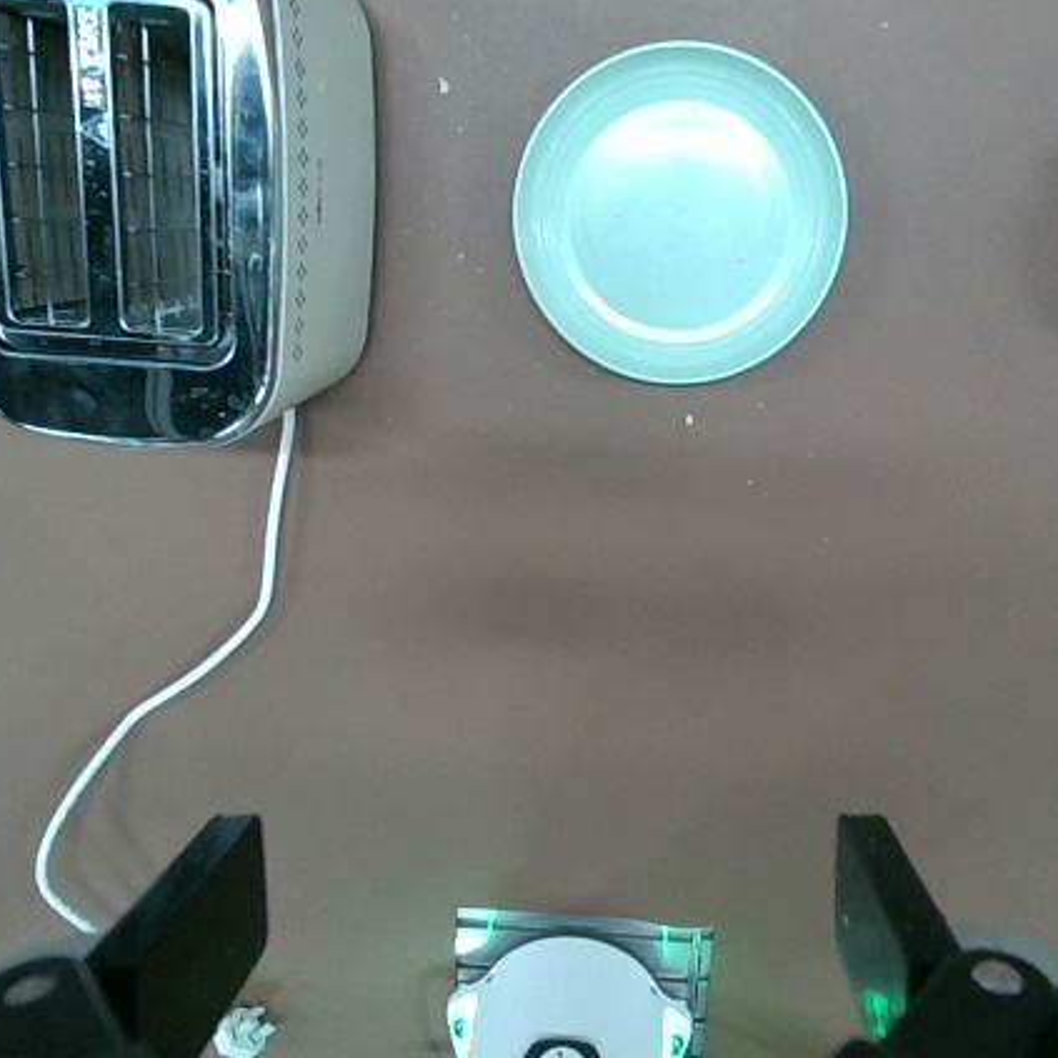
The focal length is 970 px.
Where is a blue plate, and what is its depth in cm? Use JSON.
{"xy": [684, 183], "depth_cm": 58.7}
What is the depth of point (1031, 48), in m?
0.571
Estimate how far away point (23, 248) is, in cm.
42.8
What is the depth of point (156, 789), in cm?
71.3
